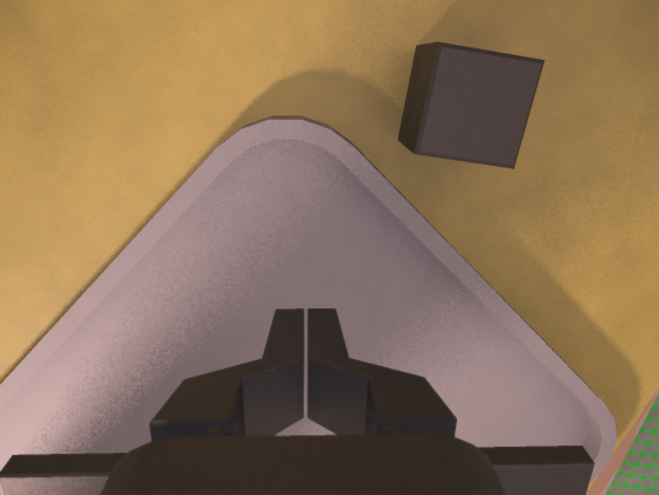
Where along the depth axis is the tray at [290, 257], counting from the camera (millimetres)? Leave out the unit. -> 196
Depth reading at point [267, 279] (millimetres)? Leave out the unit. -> 199
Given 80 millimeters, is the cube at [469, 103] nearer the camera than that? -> no
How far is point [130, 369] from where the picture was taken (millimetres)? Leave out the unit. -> 211
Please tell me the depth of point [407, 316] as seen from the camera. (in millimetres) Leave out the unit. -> 207
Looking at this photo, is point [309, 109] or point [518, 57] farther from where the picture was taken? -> point [309, 109]
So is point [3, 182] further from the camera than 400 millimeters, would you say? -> no
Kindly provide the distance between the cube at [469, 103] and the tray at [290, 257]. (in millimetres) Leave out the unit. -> 88
